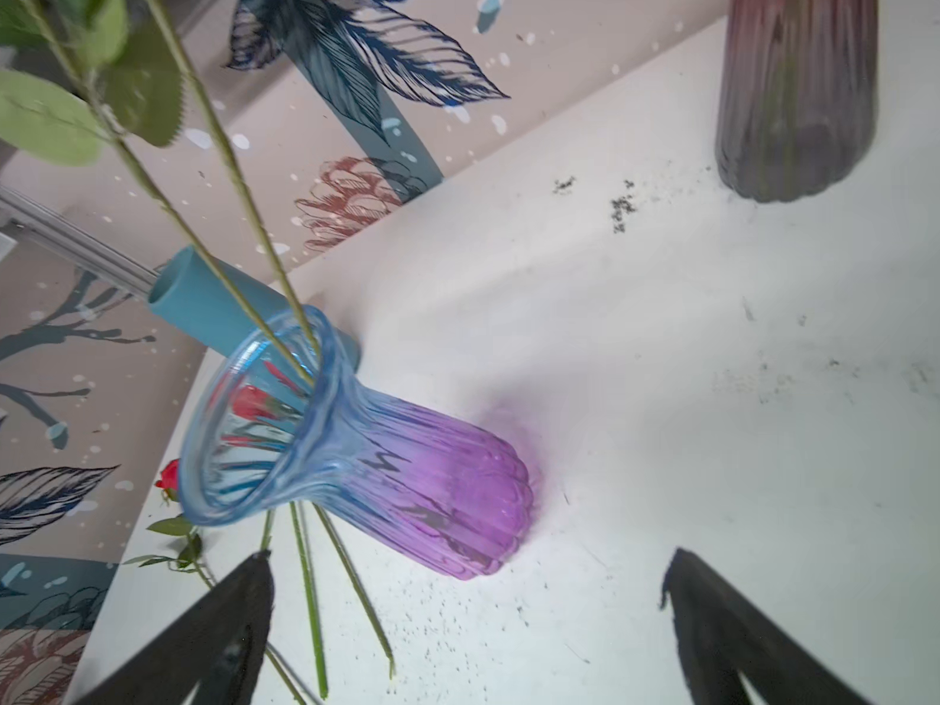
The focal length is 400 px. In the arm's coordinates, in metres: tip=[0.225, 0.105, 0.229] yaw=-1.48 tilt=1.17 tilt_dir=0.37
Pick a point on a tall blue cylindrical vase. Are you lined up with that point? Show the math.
Tall blue cylindrical vase: at (192, 302)
Spot straight below the gripper: (660, 618)
Error right in the image ≈ -0.323 m
Error up in the image ≈ 0.242 m
Image right, in the arm's axes = (cos(yaw), sin(yaw)) = (cos(-1.48), sin(-1.48)) = (0.091, -0.996)
Image up, in the arm's axes = (-sin(yaw), cos(yaw)) = (0.996, 0.091)
Move = error right × image right + error up × image up = -0.323 × (0.091, -0.996) + 0.242 × (0.996, 0.091) = (0.212, 0.344) m
Goal = tip + move = (0.225, 0.105) + (0.212, 0.344) = (0.437, 0.449) m
Length of the move = √(0.212² + 0.344²) = 0.404 m
Lined up (within 0.02 m)? 0.404 ≥ 0.02, so no
